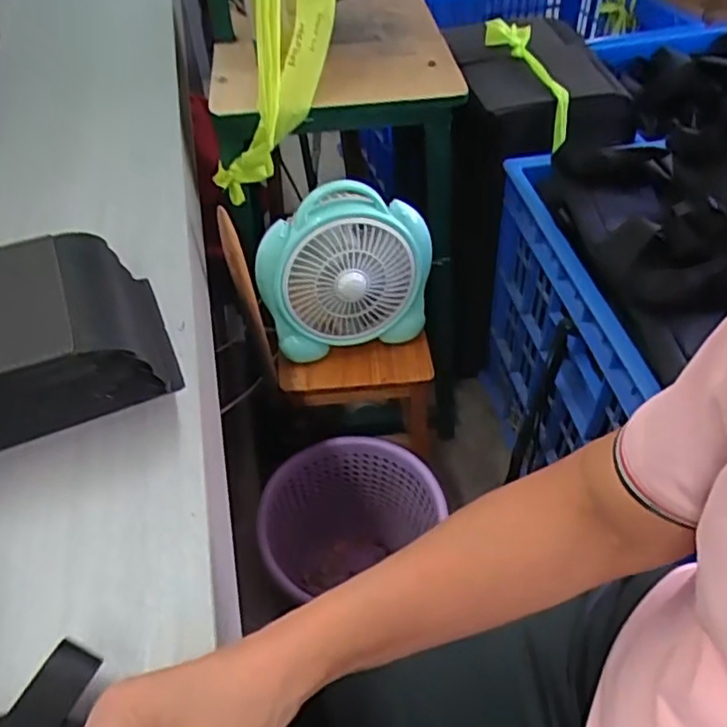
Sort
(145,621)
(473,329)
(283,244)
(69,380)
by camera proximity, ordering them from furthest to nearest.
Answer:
(473,329) > (283,244) > (69,380) > (145,621)

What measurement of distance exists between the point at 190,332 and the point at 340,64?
50.1 cm

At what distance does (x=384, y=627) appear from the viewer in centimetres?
34.3

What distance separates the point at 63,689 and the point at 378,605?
177 millimetres

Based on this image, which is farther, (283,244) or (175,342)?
(283,244)

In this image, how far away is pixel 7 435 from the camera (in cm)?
49.6

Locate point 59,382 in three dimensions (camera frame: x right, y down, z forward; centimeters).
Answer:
(-22.1, 1.4, 48.1)

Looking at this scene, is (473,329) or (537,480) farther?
(473,329)

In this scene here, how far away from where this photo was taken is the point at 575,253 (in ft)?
2.692

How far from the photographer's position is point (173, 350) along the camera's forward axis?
0.576 meters

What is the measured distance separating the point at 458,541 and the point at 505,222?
773 millimetres

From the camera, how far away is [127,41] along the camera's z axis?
875 millimetres

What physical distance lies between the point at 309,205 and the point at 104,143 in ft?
0.868

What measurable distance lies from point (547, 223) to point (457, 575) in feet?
2.167

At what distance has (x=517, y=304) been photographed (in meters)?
1.074

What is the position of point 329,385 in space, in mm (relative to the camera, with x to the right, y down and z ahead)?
(-48, 32, 932)

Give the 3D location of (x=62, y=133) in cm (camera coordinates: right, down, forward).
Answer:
(-37.8, -28.9, 83.0)

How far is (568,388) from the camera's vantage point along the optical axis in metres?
0.949

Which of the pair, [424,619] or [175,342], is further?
[175,342]

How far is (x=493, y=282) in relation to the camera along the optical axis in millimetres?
1168

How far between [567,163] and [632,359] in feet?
1.032

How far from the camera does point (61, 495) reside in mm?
479

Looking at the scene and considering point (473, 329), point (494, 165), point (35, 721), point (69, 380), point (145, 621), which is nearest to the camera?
point (35, 721)
